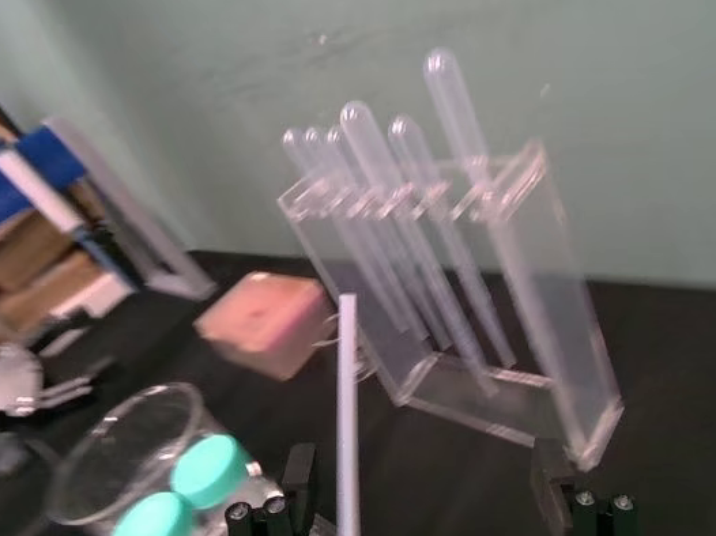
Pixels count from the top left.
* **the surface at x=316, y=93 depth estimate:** 88cm.
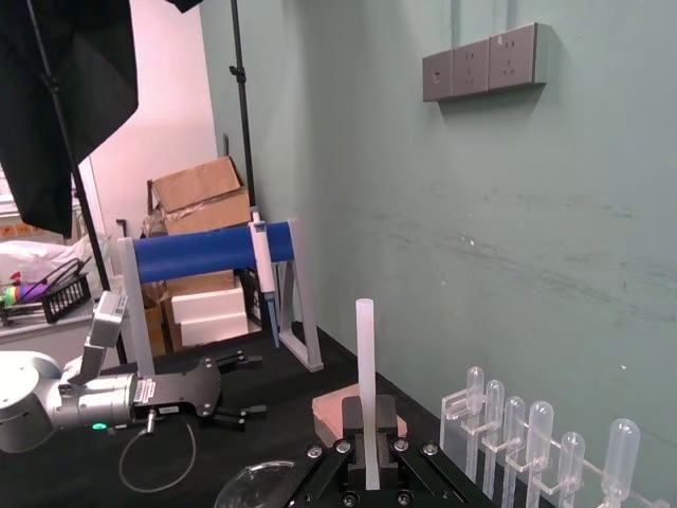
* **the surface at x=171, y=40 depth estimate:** 239cm.
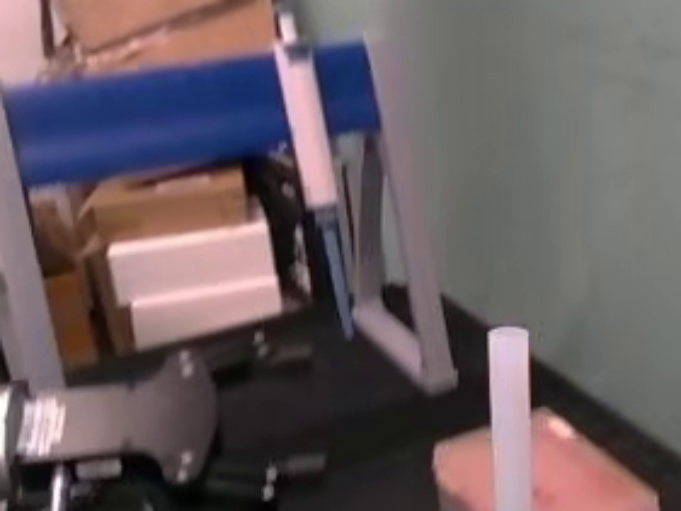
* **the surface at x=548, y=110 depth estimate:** 117cm.
